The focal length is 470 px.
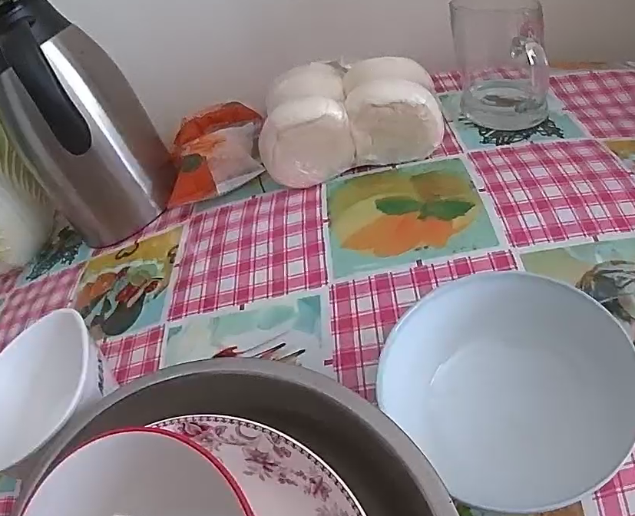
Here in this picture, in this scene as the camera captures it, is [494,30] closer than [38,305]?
Yes

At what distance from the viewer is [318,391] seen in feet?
0.604

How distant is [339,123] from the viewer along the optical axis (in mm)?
357

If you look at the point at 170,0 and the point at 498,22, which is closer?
the point at 498,22

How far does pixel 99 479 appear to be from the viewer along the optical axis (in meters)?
0.153

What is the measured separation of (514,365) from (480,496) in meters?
0.070

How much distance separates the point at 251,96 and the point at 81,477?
492 millimetres

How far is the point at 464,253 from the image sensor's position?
0.298 m

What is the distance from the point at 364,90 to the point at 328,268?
0.148 meters

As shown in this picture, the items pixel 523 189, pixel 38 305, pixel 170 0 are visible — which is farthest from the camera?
pixel 170 0

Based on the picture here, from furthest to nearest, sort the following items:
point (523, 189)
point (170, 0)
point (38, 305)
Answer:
point (170, 0) > point (38, 305) > point (523, 189)

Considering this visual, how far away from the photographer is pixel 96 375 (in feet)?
0.803

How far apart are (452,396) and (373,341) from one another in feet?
0.247

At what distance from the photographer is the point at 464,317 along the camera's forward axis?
0.213 meters

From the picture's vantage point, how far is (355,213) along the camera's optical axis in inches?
13.81

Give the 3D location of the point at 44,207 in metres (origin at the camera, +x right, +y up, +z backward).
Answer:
(-0.310, 0.077, -0.481)

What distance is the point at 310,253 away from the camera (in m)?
0.335

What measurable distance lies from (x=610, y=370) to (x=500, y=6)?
32.1 centimetres

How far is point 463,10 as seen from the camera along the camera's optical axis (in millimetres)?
345

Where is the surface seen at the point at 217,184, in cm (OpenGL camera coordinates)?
(-8.7, 6.8, -41.1)

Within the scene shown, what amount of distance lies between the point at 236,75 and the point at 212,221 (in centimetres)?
23.2

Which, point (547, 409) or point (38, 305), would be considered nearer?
point (547, 409)

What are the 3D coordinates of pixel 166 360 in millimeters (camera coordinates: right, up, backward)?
(-104, -67, -307)
